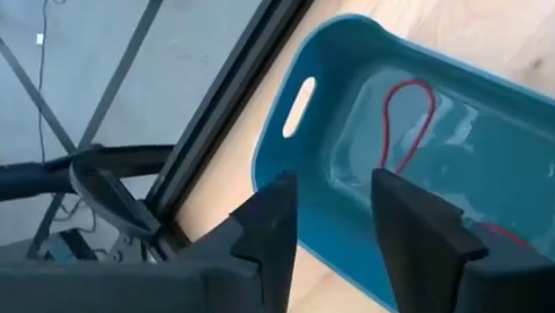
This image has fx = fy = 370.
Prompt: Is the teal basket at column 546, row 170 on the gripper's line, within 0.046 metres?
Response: no

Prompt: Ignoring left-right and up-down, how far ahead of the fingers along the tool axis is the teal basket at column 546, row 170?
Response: It's 0.060 metres.

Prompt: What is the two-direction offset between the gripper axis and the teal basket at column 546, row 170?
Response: You'd move 0.106 metres right and 0.022 metres down.

